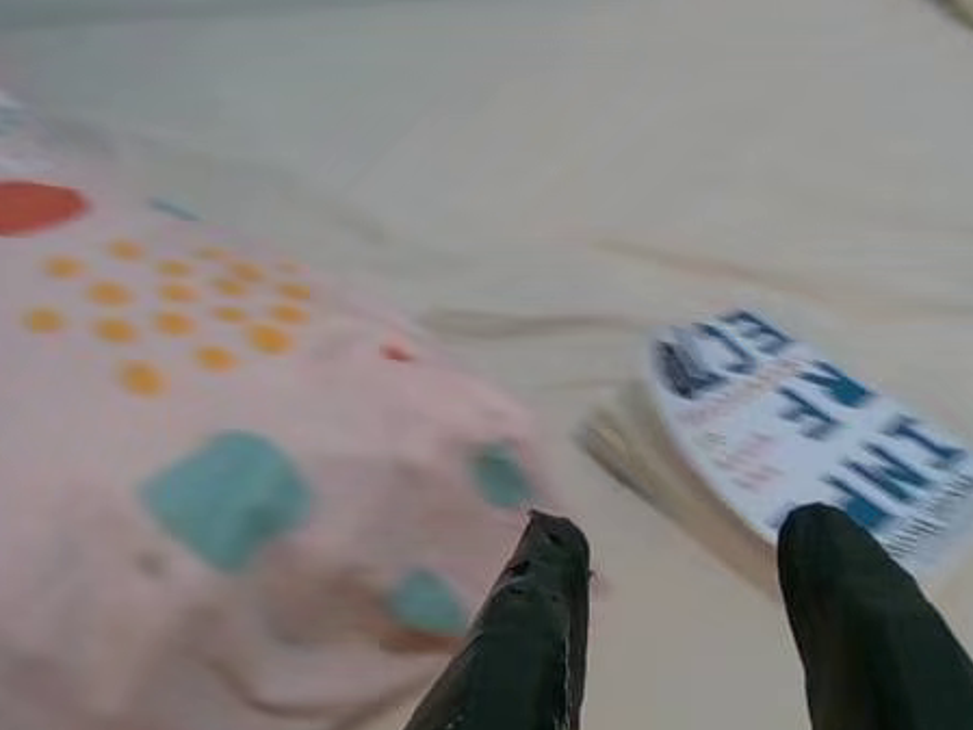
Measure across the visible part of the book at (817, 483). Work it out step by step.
Real size ≈ 17.9 cm
Edges: (641, 370), (949, 568)
Size in the image = √((949 - 641)² + (568 - 370)²) = 366 px
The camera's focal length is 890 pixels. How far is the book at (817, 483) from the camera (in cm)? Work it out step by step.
Distance from the camera = focal length × real size / size in the image = 890 × 17.9 / 366 = 43.5 cm
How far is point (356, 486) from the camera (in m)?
0.34
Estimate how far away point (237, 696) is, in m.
0.34
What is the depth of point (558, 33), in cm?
84.9
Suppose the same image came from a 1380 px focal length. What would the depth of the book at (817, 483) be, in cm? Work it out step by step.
Distance from the camera = focal length × real size / size in the image = 1380 × 17.9 / 366 = 67.5 cm
